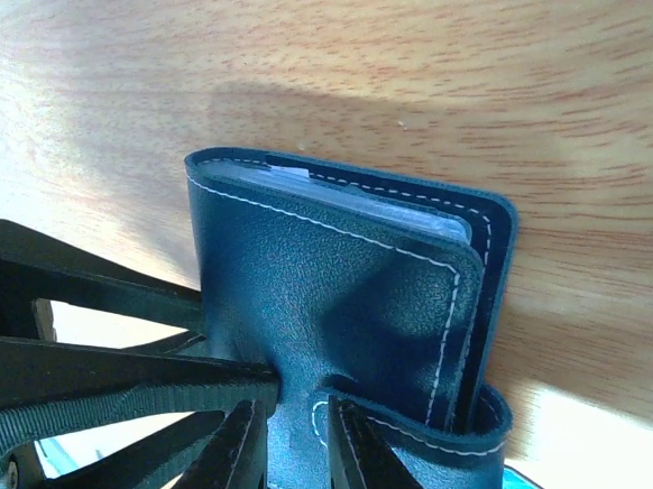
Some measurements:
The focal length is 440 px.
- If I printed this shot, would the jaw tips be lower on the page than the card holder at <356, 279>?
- yes
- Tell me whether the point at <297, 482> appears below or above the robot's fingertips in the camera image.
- below
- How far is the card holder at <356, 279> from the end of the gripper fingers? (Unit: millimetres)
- about 35 mm
